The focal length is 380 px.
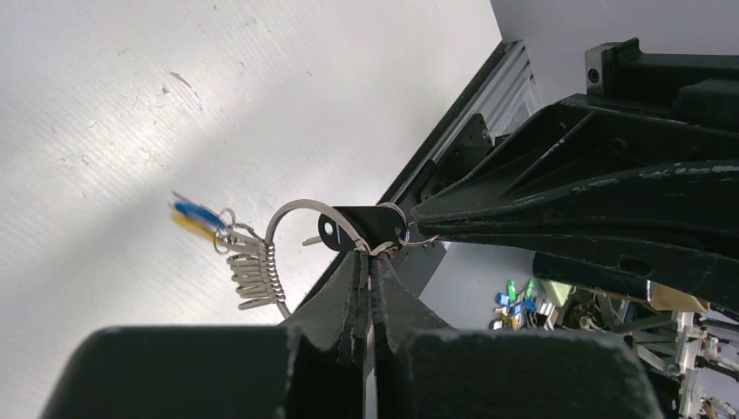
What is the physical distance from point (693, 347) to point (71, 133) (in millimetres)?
3737

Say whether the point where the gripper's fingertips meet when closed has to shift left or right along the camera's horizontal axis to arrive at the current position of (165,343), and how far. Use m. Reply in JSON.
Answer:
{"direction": "left", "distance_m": 0.017}

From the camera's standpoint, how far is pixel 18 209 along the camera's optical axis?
0.244m

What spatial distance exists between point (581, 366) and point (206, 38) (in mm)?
361

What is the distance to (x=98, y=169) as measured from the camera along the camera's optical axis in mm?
272

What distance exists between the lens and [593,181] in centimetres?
12.2

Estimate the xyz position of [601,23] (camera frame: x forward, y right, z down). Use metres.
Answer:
(0.586, 0.357, -0.297)

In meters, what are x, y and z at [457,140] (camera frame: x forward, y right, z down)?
(0.574, 0.125, -0.110)

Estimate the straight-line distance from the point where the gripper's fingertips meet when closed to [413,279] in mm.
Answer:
390

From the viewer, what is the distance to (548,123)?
164 millimetres

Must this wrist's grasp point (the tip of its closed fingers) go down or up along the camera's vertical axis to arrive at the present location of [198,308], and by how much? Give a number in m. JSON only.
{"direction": "down", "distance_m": 0.065}

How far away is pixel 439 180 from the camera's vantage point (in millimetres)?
544

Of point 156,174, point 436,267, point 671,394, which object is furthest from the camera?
point 671,394

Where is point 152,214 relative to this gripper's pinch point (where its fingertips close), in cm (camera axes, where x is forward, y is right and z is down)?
(14.8, -17.5, -1.7)

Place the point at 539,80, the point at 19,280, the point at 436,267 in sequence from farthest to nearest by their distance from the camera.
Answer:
the point at 539,80 → the point at 436,267 → the point at 19,280

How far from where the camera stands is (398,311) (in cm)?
8.6

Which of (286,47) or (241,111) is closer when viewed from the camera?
(241,111)

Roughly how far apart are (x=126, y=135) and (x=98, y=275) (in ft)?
0.347

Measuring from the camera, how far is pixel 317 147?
40.2 cm

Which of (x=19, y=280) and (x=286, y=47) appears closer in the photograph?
(x=19, y=280)

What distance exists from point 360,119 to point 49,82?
27.7 cm

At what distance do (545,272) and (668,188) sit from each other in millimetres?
739

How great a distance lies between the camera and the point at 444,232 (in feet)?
0.516

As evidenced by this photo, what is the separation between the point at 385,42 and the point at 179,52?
243 mm

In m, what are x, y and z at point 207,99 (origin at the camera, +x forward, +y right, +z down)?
(0.320, -0.142, -0.096)

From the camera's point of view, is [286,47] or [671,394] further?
[671,394]

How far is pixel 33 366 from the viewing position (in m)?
0.255
